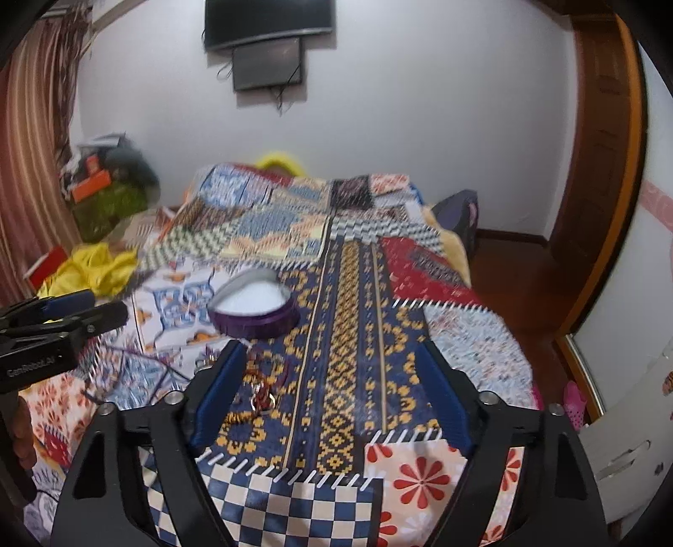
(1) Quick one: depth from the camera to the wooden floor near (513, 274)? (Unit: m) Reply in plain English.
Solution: It's 1.354 m away.
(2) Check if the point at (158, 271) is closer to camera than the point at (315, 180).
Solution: yes
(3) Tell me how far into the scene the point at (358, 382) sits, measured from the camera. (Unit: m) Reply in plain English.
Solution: 0.207 m or so.
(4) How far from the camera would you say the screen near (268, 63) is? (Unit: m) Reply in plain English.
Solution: The depth is 1.003 m.
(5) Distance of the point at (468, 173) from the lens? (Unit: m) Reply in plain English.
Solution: It's 1.380 m away.
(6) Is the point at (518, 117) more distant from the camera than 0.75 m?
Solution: yes
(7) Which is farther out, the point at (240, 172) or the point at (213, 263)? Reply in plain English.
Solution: The point at (240, 172) is further.
